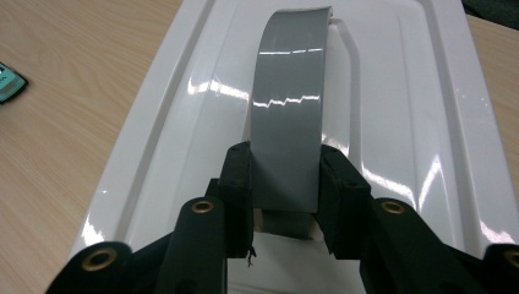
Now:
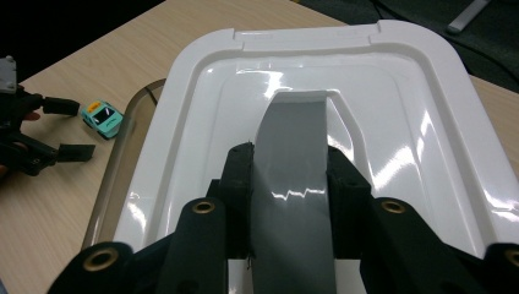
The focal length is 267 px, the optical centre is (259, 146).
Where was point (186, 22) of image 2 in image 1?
out of view
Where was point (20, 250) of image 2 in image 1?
out of view
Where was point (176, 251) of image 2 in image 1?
on the gripper
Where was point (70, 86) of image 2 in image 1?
out of view
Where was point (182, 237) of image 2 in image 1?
on the gripper
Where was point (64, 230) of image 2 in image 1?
out of view
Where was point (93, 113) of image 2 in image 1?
out of view
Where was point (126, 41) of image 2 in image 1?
out of view
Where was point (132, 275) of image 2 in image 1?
on the gripper
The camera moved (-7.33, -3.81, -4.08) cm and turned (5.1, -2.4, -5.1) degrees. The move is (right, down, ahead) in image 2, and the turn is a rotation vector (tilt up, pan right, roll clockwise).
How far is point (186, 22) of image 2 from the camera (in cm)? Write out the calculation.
Same point in image 1: out of view, so can't triangulate
Depth by eye ≈ 51.2 cm
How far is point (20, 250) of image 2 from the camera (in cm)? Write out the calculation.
Same point in image 1: out of view, so can't triangulate
Depth by eye ≈ 29.5 cm
